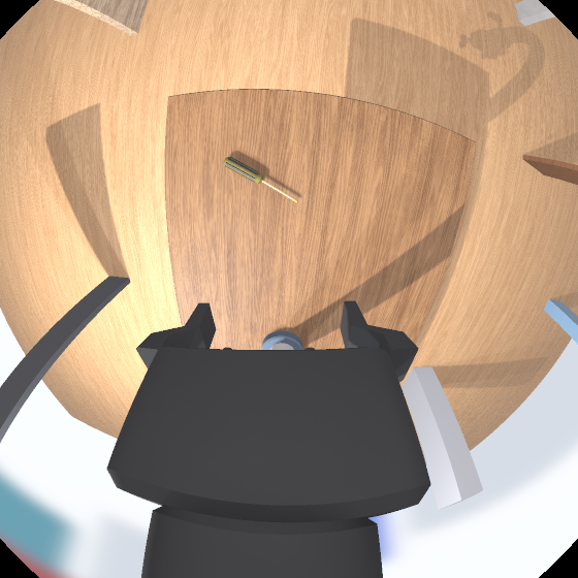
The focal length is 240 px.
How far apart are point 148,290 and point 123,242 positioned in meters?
0.37

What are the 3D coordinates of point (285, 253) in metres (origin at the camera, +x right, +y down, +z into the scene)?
(-0.006, -0.062, 0.411)

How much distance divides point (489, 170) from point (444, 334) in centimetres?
123.2

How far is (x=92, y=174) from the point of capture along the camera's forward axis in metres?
1.02

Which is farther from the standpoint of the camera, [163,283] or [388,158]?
[163,283]

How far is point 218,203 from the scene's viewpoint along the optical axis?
0.37 metres

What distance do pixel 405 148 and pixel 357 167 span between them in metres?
0.09

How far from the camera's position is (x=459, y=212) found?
1.157 ft

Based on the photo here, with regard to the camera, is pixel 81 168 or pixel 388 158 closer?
pixel 388 158

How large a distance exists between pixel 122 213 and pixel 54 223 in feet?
2.68

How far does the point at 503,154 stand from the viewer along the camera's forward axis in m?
0.87

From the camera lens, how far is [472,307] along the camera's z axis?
4.658 feet

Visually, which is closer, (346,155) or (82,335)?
(346,155)

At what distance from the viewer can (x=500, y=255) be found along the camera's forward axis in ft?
3.95

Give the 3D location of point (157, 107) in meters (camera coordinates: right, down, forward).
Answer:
(-0.698, -0.961, 0.863)

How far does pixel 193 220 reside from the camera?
0.38 metres

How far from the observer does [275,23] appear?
639 millimetres
